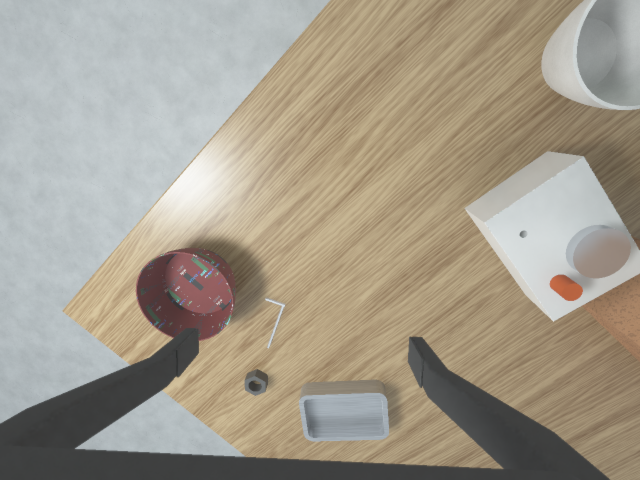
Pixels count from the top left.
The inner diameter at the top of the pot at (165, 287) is 10 centimetres.
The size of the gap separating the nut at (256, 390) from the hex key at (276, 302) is 4 centimetres.
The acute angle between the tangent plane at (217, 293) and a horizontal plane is 0 deg.
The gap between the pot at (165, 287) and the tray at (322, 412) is 13 centimetres.
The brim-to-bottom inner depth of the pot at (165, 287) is 4 centimetres.
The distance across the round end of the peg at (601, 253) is 4 centimetres.
